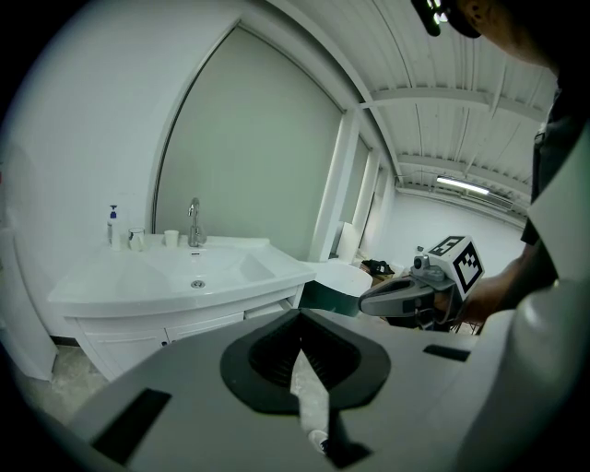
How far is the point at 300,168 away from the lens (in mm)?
1290

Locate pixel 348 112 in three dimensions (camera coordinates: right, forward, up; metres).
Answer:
(0.682, 1.402, 1.655)

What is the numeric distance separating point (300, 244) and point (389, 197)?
3.077 meters

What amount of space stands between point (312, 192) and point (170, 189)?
1.304m

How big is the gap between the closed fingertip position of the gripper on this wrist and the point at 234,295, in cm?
39.5

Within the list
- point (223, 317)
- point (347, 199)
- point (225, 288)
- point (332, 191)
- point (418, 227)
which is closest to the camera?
point (225, 288)

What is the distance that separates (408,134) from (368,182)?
1.202 m

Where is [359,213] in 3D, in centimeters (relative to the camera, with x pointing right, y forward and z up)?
(112.0, 237.6, 43.6)

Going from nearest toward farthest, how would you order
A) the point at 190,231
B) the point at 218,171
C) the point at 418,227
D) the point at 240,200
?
the point at 190,231 < the point at 218,171 < the point at 240,200 < the point at 418,227

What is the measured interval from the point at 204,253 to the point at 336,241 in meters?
2.263

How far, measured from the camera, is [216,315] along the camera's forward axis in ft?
1.366

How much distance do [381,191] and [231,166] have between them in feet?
10.258

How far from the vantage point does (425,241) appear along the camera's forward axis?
319.7 centimetres

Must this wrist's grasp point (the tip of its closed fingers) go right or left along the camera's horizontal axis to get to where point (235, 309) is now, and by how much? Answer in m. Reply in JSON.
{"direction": "left", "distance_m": 0.240}

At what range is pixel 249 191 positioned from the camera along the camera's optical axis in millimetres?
1017

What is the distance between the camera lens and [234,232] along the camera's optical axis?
1.032m

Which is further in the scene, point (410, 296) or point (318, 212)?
point (318, 212)

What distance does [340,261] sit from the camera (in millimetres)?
2449

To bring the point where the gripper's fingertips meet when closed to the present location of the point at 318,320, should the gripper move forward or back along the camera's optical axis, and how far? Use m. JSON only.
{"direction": "back", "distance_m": 0.024}

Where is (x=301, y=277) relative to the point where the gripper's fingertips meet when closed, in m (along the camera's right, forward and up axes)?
(0.015, 0.528, -0.132)

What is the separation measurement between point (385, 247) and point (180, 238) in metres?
4.688

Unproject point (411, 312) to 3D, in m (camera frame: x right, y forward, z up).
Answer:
(0.155, 0.144, -0.101)

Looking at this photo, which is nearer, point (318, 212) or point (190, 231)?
point (190, 231)

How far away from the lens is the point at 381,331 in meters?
0.064

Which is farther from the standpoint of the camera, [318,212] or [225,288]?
[318,212]

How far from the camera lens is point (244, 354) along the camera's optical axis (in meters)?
0.050

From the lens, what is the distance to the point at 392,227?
12.319ft
